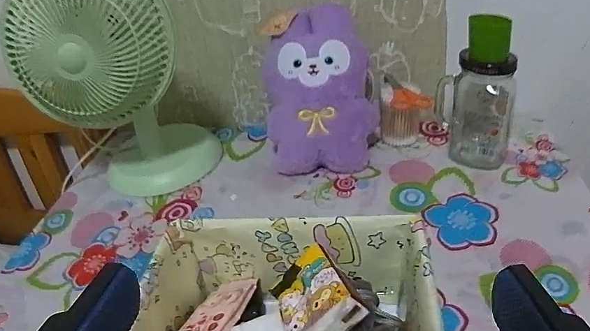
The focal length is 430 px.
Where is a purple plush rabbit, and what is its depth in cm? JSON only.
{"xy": [320, 93], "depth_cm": 51.4}
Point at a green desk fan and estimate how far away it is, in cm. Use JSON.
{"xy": [86, 52], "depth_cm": 38.7}
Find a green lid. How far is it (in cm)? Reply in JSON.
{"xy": [489, 38], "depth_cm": 44.3}
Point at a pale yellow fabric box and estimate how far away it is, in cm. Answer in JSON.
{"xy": [415, 295], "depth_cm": 26.6}
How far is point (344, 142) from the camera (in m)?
0.52
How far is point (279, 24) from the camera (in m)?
0.56
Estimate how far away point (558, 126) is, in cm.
63.0
